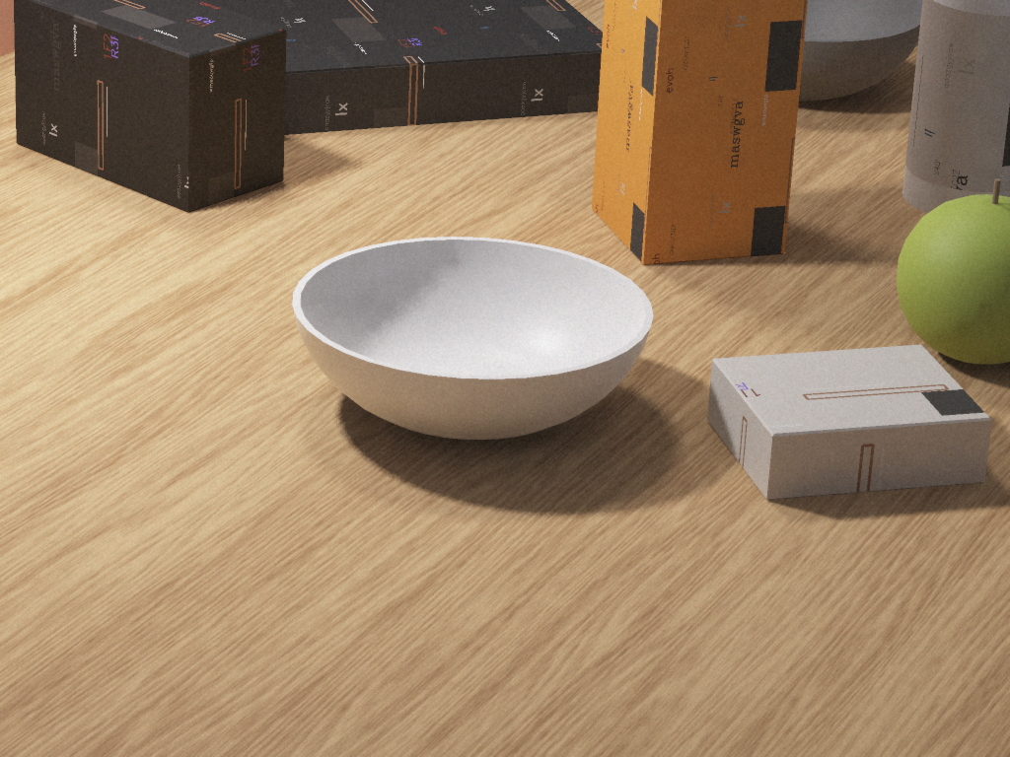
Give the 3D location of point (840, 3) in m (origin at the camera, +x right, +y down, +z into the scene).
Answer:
(0.176, -0.197, 1.640)

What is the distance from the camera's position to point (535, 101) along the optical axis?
1536 mm

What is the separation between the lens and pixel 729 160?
4.462 ft

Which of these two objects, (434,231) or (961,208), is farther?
(434,231)

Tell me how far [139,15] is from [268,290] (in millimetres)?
172

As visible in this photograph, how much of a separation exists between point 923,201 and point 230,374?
37.2 cm

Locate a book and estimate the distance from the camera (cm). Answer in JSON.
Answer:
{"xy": [430, 60], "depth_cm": 151.2}

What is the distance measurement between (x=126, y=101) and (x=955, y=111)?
37.5 cm

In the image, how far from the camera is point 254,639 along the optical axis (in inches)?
41.32

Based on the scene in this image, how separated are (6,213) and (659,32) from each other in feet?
1.00

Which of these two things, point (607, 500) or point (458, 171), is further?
point (458, 171)

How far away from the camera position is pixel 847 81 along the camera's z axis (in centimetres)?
155.1

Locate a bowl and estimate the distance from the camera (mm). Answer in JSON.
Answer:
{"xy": [471, 332], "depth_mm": 1266}

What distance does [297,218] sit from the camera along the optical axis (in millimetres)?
1401

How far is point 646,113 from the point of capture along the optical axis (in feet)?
4.42

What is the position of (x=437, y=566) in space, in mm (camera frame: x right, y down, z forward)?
(-24, 66, 1103)

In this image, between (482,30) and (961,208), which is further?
(482,30)

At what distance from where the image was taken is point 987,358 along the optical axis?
4.161ft

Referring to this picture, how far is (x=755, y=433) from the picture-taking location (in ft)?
3.84
